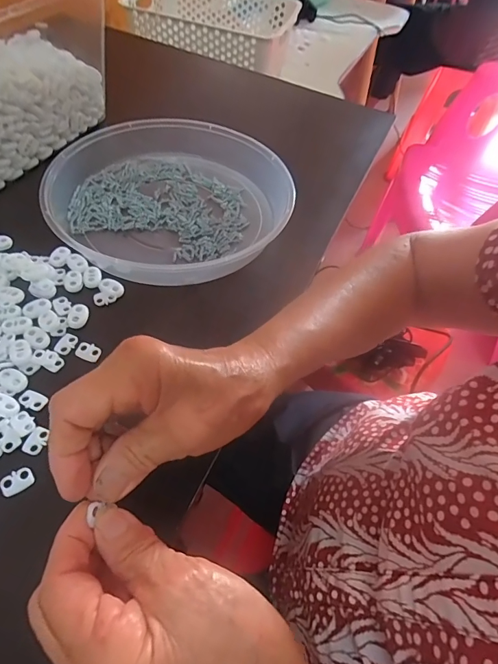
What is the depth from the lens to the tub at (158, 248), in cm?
40.6
